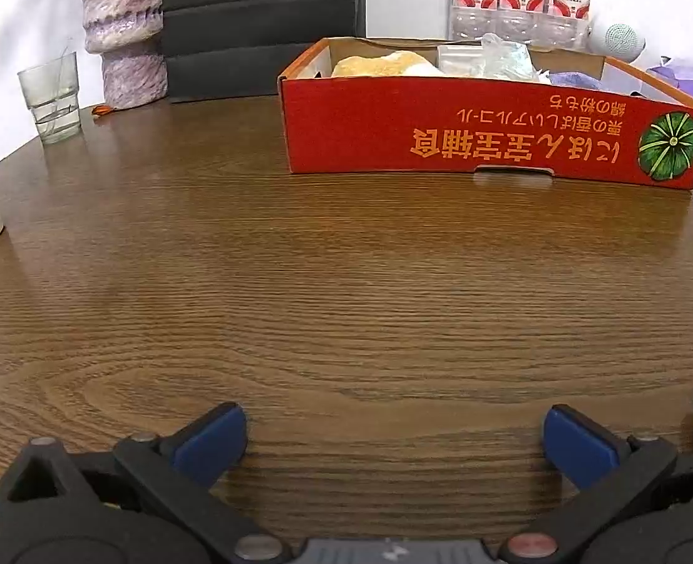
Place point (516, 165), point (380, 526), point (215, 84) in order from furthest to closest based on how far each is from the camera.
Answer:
point (215, 84) → point (516, 165) → point (380, 526)

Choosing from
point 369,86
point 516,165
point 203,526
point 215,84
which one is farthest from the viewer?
point 215,84

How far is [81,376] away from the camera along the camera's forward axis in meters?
0.178

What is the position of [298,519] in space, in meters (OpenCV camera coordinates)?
(-0.016, 0.071, 0.127)

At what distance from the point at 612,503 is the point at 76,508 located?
0.090 meters

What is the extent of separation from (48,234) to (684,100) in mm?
506

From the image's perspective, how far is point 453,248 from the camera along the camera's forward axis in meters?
0.238

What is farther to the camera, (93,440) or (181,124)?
(181,124)

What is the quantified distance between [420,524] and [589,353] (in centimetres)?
10.1

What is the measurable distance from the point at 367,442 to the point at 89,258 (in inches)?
8.21

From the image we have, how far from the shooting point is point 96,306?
0.218 m

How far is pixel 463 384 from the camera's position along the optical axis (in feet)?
0.541

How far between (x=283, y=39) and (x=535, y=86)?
0.346m

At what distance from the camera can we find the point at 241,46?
509 millimetres

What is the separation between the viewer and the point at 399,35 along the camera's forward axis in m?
0.581

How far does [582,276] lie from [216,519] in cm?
20.5

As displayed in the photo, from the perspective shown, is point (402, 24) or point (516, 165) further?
point (402, 24)

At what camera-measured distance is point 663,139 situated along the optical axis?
27.1cm

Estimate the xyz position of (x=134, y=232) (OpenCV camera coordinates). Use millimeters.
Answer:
(-136, -32, 276)

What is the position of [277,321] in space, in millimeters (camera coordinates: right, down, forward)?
(-30, 17, 201)

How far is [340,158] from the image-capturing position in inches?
12.27

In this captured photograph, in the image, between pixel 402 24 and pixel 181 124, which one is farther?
pixel 402 24

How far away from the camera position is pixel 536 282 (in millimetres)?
211
